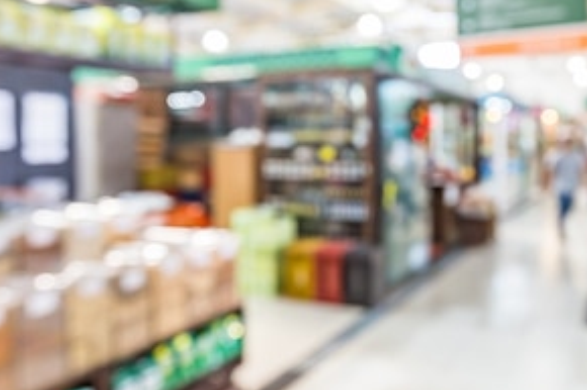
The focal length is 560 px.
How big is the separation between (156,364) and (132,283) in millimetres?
527

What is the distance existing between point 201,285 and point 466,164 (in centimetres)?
732

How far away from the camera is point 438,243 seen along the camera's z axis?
771cm

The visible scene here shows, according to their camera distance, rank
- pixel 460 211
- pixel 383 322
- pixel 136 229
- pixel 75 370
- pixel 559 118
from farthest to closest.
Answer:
1. pixel 559 118
2. pixel 460 211
3. pixel 383 322
4. pixel 136 229
5. pixel 75 370

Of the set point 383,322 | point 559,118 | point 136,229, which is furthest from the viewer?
point 559,118

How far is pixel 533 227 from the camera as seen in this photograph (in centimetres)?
986

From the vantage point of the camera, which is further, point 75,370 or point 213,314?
point 213,314

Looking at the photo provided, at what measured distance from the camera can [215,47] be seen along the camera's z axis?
16.0 meters

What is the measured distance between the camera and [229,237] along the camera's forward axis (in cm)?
365

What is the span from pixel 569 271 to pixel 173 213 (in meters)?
4.85

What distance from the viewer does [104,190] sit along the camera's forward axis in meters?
4.77

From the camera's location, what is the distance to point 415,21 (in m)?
13.0

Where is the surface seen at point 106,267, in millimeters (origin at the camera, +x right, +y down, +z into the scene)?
(-853, 335, 2899)

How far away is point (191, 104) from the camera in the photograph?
25.9ft

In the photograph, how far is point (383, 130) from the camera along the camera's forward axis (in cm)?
576

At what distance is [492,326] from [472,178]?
15.7 feet

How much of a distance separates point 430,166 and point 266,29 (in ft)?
32.0

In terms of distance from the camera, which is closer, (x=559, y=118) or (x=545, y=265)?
(x=545, y=265)

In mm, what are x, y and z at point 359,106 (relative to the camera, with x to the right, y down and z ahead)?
(756, -991, 6075)

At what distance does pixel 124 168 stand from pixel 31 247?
2.18 metres

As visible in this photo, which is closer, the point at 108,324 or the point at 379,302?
the point at 108,324

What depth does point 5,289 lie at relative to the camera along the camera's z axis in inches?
101

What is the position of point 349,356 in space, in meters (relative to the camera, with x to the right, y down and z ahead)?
(0.46, 1.23, 4.36)
